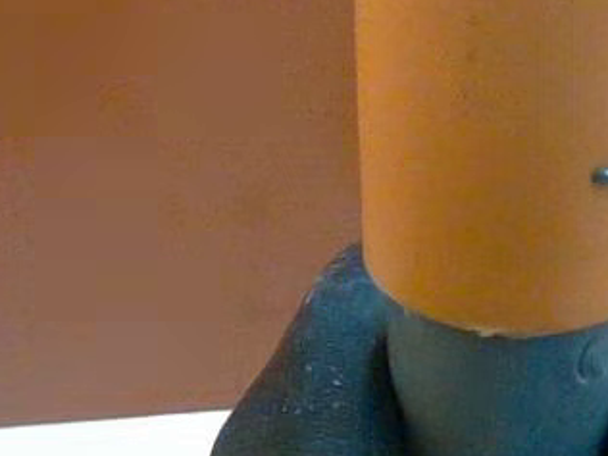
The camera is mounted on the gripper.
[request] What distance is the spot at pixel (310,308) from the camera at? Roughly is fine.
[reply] About 7 centimeters.
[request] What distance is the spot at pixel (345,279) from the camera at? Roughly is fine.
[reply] About 7 centimeters.
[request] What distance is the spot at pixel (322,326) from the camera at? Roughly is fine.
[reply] About 7 centimeters.
